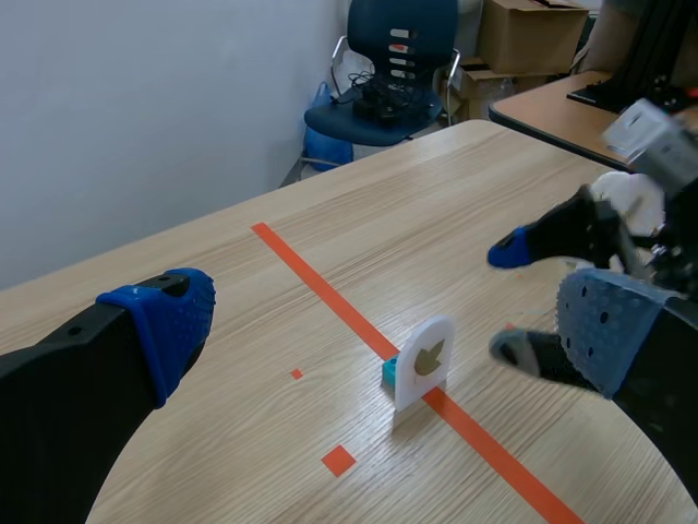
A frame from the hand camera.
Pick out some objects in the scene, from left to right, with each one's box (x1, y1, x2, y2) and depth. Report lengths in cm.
1. blue chair: [304, 0, 460, 146]; 169.9 cm
2. blue plastic bag: [304, 82, 353, 171]; 214.1 cm
3. black cable bundle: [333, 71, 429, 127]; 166.7 cm
4. white rounded plastic sign: [395, 315, 455, 412]; 34.7 cm
5. cardboard box: [441, 62, 549, 122]; 244.9 cm
6. cardboard box: [479, 0, 589, 74]; 224.2 cm
7. black monitor stand: [567, 0, 695, 112]; 89.0 cm

